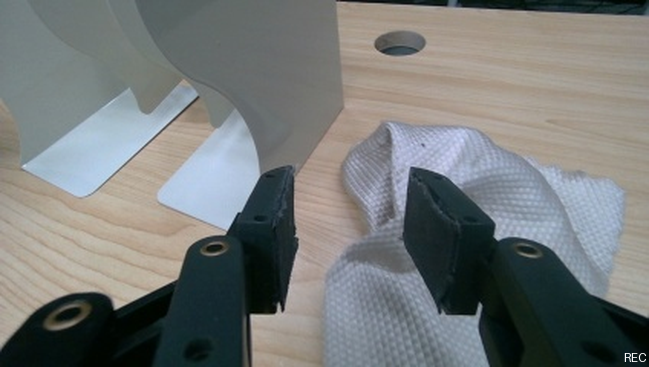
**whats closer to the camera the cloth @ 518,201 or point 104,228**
The cloth @ 518,201

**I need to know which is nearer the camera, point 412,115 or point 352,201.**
Point 352,201

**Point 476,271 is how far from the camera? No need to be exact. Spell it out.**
Seventy-four millimetres

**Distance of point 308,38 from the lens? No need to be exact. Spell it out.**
Two hundred millimetres

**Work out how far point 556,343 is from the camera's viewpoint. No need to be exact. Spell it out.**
Forty-seven millimetres

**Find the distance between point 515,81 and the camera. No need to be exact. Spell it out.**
Two hundred sixty-nine millimetres

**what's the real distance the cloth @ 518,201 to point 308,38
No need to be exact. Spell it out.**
One hundred forty-five millimetres

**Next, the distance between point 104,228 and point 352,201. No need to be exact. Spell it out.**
One hundred sixty-six millimetres

